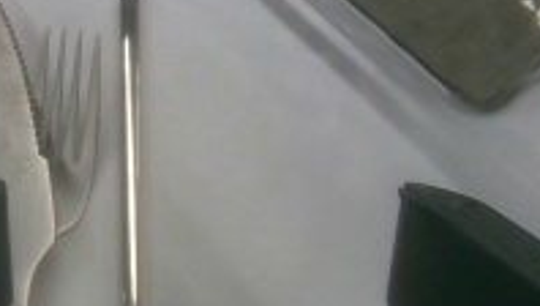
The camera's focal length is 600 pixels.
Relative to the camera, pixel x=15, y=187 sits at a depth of 6.2 in.
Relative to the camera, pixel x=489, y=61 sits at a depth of 7.7 in.
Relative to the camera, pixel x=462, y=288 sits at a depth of 3.5 in.
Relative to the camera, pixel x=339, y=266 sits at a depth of 7.1 in.
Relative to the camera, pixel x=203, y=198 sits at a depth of 7.2 in.
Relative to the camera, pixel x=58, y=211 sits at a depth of 6.5 in.
